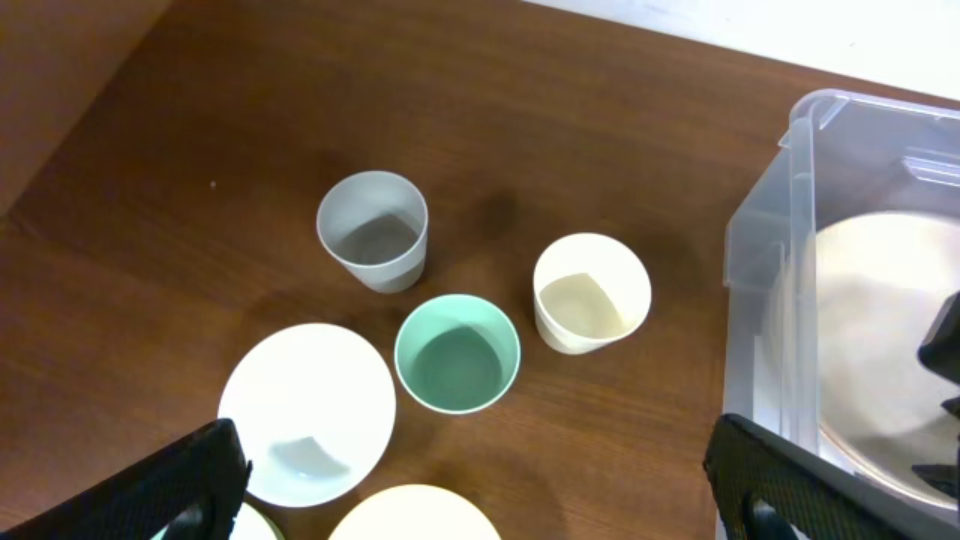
Am I to the right of the grey cup at pixel (x=371, y=215), meaning I should slide left? Return JSON. Answer: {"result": true}
Give me the side offset to the green cup at pixel (x=458, y=339), measured from the fingertips. [cm] Return JSON. Use signs: + is right. Answer: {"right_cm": -1.8}
Which way to the container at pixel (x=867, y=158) from the tool tip, left or right? Return JSON. Answer: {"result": "right"}
